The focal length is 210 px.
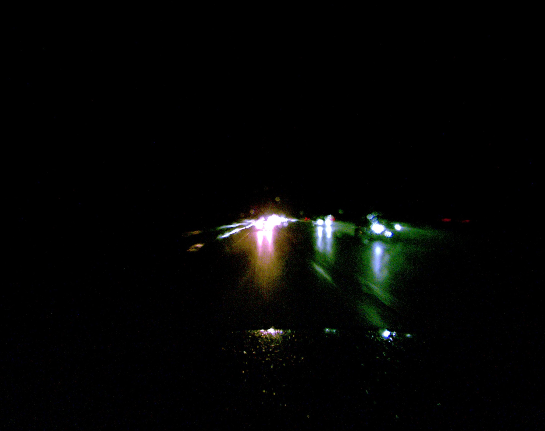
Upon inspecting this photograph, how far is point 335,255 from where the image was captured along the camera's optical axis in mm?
9159

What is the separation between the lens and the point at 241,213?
2840 inches

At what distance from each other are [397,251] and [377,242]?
3.19 meters

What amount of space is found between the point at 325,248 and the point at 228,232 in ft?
53.8

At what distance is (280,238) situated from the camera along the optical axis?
17.4 m

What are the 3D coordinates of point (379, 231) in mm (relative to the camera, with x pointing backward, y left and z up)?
(-15338, -7595, -1144)

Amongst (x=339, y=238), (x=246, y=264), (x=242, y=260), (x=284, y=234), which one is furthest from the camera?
(x=284, y=234)

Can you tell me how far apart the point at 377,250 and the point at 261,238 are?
9207 mm

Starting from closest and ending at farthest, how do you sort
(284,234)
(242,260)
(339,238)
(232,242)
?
1. (242,260)
2. (232,242)
3. (339,238)
4. (284,234)

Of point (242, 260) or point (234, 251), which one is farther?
point (234, 251)

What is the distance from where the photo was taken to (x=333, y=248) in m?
11.2

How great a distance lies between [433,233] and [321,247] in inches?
487

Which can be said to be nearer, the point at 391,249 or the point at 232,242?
the point at 391,249

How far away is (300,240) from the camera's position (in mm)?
15390

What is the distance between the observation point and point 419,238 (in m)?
14.2

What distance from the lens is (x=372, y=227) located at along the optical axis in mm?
15562

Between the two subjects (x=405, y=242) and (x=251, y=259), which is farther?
(x=405, y=242)

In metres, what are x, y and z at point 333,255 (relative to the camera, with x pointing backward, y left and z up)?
(-9.10, -2.59, -1.70)

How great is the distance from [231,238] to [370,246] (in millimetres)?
11310

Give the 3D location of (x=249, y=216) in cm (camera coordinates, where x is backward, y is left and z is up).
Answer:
(-7578, 823, -30)

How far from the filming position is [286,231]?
25.9 metres

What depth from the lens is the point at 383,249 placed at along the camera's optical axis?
10.5m

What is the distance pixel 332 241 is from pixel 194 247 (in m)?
8.98
